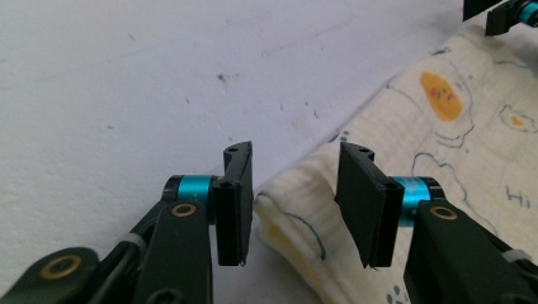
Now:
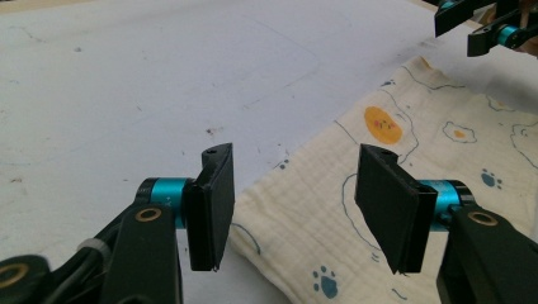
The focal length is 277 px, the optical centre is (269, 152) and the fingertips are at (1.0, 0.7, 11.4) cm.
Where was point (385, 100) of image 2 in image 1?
[442, 65]
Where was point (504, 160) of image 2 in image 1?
out of view
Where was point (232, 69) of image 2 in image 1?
[251, 6]
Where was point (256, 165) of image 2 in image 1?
[279, 125]
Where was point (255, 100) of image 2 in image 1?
[278, 47]
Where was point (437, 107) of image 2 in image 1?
[498, 84]
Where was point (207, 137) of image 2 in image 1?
[218, 84]
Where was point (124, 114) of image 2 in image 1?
[113, 43]
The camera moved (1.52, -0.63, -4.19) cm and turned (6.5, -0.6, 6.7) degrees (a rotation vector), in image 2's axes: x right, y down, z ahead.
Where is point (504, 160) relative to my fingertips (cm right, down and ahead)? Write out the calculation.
Same point in image 1: out of view, so can't triangulate
Estimated depth ≈ 23.6 cm
Right of the camera ≈ 20.3 cm
Down from the camera ≈ 0.7 cm
Offset = (right, down, depth) - fingertips = (20.3, 0.7, 23.6) - (1.0, 0.7, 11.4) = (19.3, 0.0, 12.2) cm
Is that point where the fingertips would close? no
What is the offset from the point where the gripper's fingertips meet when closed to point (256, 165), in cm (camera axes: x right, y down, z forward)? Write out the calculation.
Same point in image 1: (279, 125)
Lens distortion: small
Without the rotation = (279, 125) rotated by (-6.5, 0.6, -6.7) degrees = (280, 155)
Disparity in x = 280 - 256 = 24 px
Pixels from centre = 280 - 269 = 11 px
Depth = (focal length * move right - pixels from centre * move ahead) / disparity = (277 * 1.52 - 11 * (-4.19)) / 24 = (421.04 - (-46.09)) / 24 = 467.13 / 24 = 19.5 cm
Right of the camera = (x - centre x) * depth / focal length = (256 - 269) * 19.5 / 277 = -0.9 cm
Down from the camera = (y - centre y) * depth / focal length = (165 - 152) * 19.5 / 277 = 0.9 cm
Offset = (right, down, depth) - fingertips = (-0.9, 0.9, 19.5) - (1.0, 0.7, 11.4) = (-1.9, 0.2, 8.1) cm
Is that point where the fingertips would close? no
